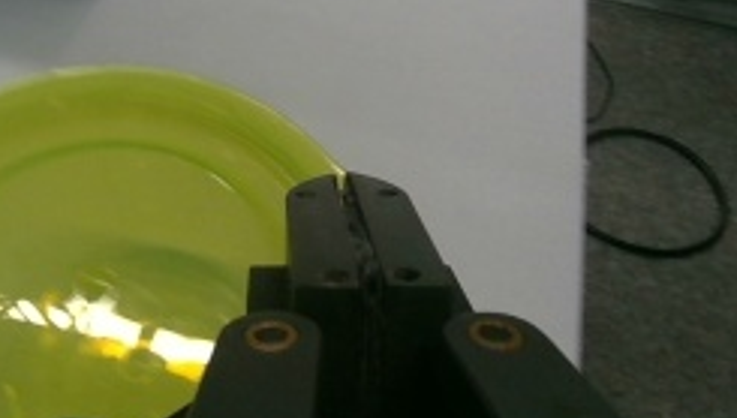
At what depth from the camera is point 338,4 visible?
25.3cm

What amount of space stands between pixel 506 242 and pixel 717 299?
872 mm

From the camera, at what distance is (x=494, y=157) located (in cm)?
22.8

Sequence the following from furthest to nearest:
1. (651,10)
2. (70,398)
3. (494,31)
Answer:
1. (651,10)
2. (494,31)
3. (70,398)

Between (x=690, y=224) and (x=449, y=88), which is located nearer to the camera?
(x=449, y=88)

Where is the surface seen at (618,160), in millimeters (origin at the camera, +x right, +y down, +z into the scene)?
(378, -75, 1057)

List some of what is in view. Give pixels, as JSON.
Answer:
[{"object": "round translucent yellow-green bowl", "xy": [55, 296]}]

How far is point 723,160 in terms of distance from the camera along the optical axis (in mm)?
1092

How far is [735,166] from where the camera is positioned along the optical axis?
1.088m

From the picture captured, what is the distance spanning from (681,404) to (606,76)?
0.539m

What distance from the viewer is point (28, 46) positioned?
0.726ft

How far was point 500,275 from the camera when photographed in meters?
0.206

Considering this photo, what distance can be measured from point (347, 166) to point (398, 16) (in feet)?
0.241

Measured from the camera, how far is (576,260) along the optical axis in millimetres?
212

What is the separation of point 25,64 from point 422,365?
0.200 m

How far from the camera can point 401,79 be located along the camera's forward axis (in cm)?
23.9

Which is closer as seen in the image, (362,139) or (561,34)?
(362,139)

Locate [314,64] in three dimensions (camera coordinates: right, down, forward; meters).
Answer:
(-0.020, -0.053, 0.237)
